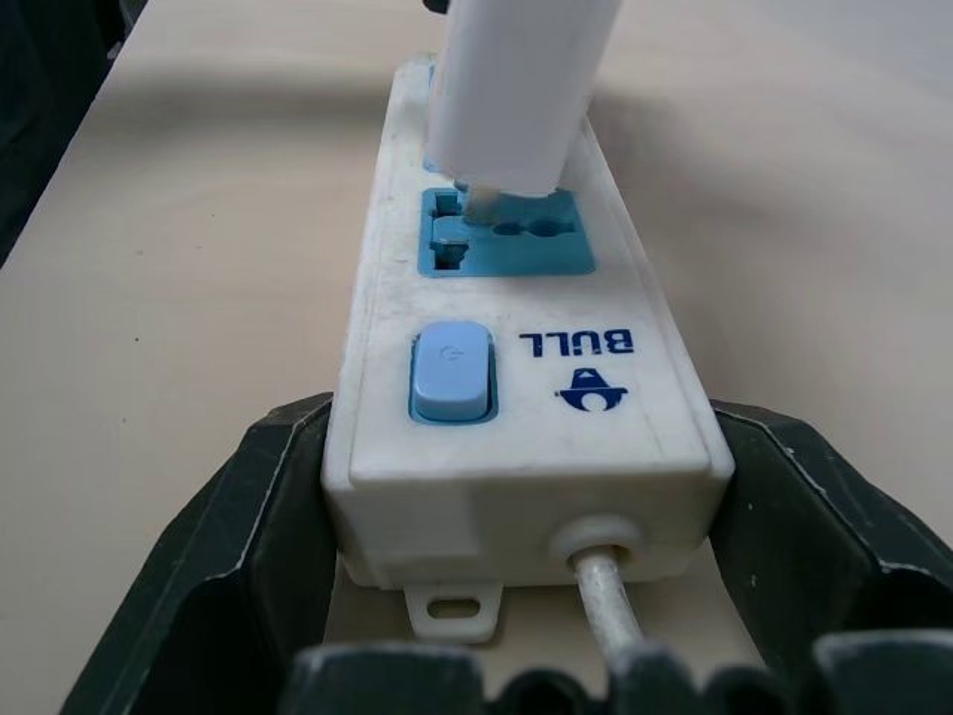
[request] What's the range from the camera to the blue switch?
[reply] 3.3 in
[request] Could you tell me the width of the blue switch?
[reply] 0.4 in
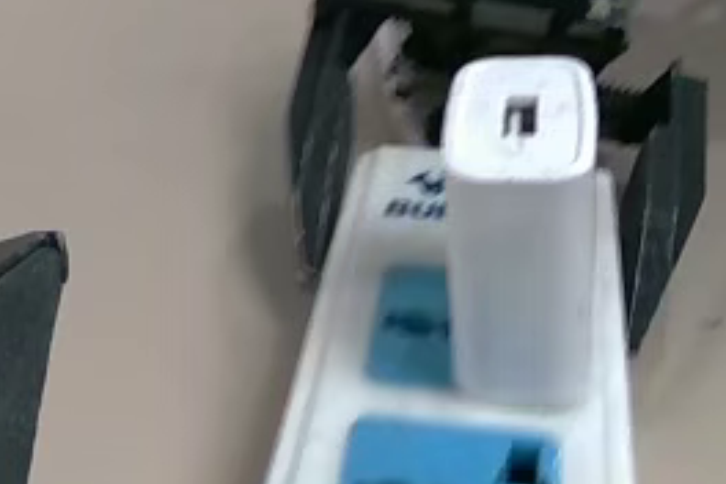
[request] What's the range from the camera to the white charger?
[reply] 6.9 in
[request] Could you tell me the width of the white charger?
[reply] 0.9 in
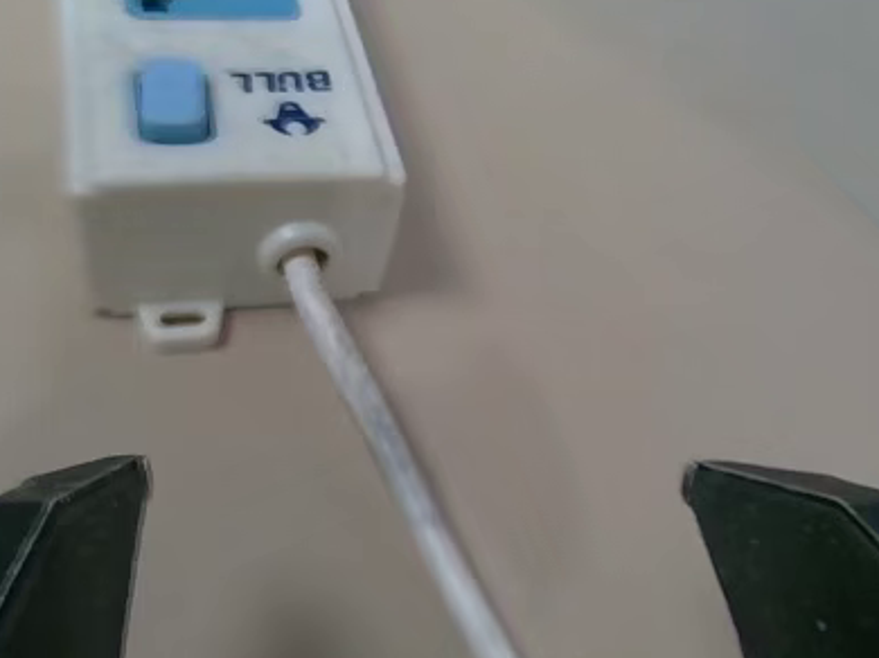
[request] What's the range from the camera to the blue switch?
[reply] 6.3 in
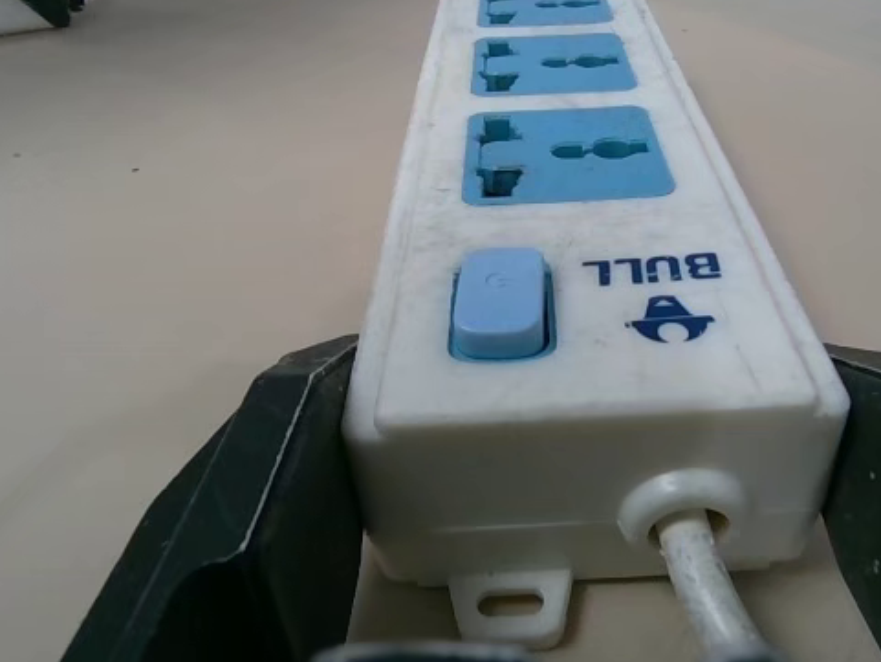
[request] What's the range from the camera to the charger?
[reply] 3.1 in
